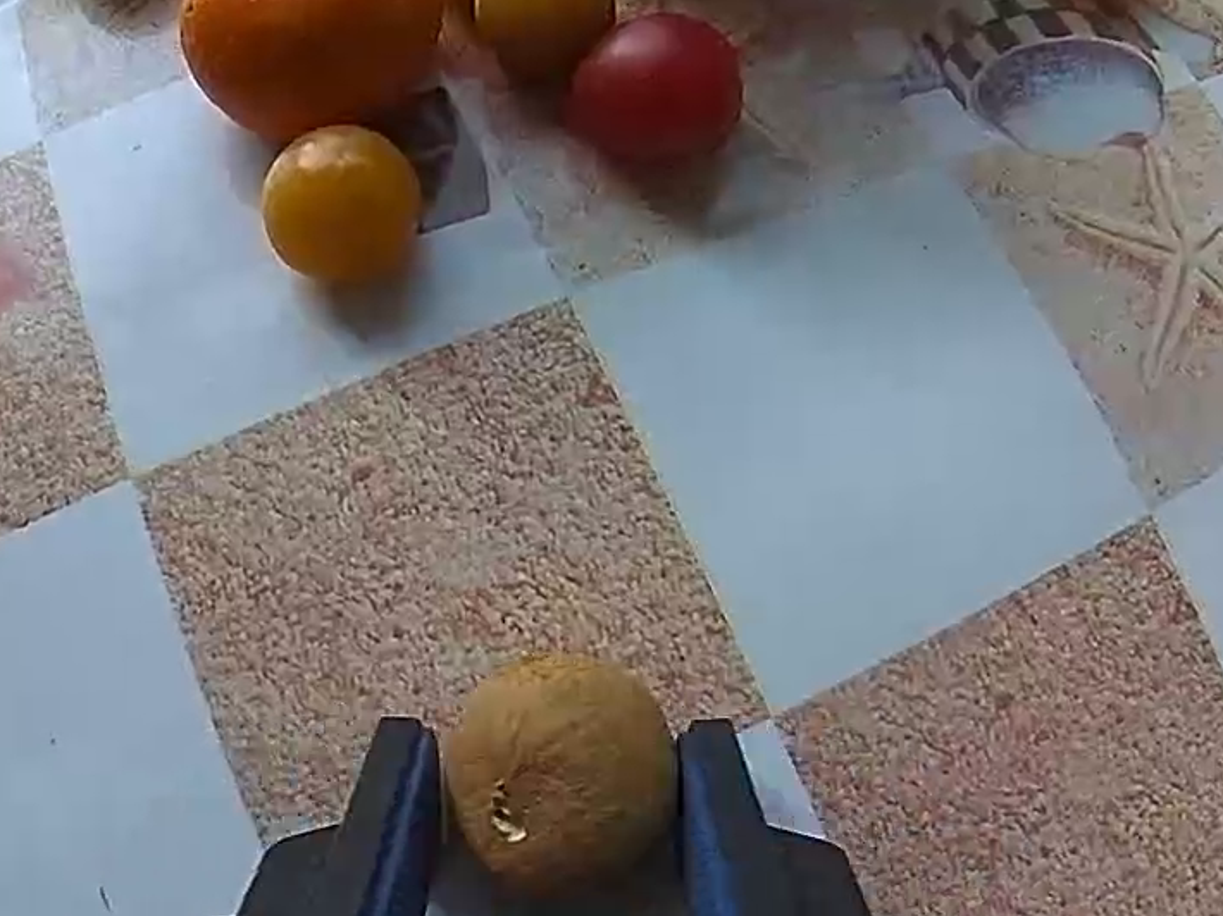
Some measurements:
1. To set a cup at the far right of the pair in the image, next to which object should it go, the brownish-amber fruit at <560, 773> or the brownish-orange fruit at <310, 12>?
the brownish-amber fruit
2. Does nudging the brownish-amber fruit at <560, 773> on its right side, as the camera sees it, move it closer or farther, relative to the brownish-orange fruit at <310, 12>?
closer
